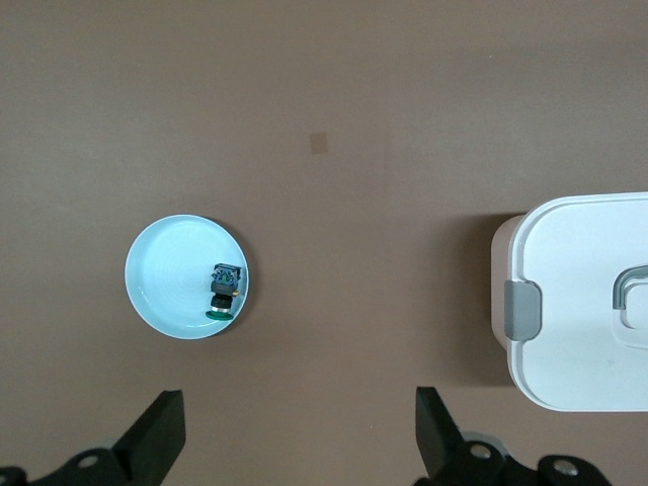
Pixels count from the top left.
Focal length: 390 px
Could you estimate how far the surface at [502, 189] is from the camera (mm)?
About 551 millimetres.
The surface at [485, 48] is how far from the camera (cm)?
About 53.4 centimetres.
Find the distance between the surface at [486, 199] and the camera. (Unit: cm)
About 55.4 centimetres.
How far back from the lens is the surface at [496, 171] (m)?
About 0.549 metres.
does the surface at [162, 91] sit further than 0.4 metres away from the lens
Yep.
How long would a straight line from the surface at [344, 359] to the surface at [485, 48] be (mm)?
About 485 millimetres.
